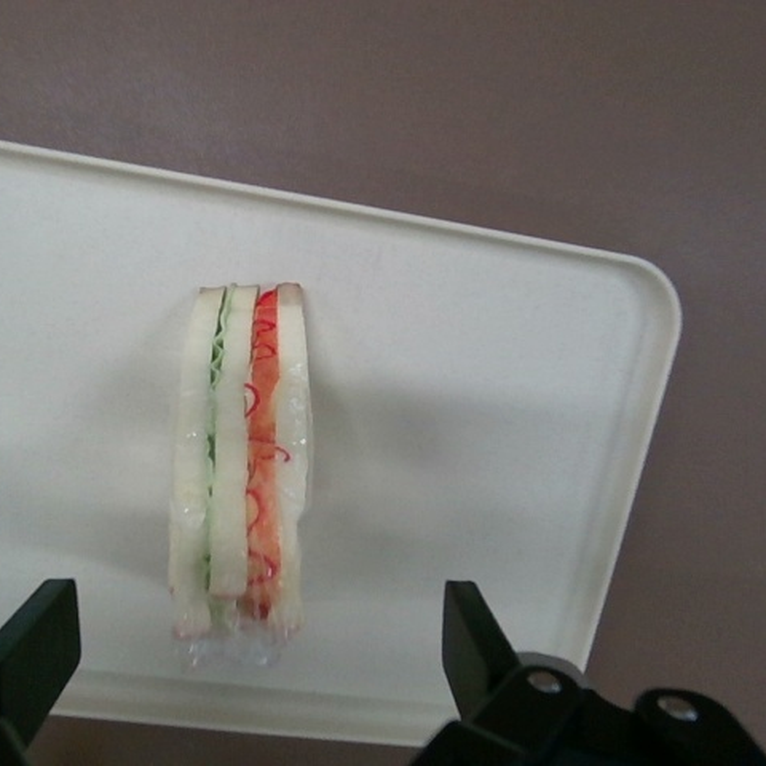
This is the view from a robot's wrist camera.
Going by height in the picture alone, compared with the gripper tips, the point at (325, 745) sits lower.
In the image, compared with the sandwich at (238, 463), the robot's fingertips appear lower.
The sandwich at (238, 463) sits 6 centimeters from the gripper's fingertips.
